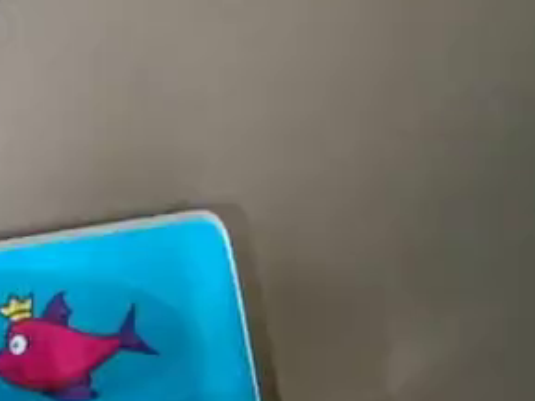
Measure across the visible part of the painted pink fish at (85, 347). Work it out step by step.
Real size ≈ 2.9 cm
Endpoints: (4, 342), (157, 353)
Apparent size = √((157 − 4)² + (353 − 342)²) = 153 px
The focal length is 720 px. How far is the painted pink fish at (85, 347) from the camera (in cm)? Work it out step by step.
Distance = focal length × real size / apparent size = 720 × 2.9 / 153 = 13.6 cm
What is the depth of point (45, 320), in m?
0.136
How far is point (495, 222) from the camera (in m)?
0.132
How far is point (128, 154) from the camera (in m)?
0.130
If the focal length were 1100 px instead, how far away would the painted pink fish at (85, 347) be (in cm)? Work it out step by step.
Distance = focal length × real size / apparent size = 1100 × 2.9 / 153 = 20.8 cm
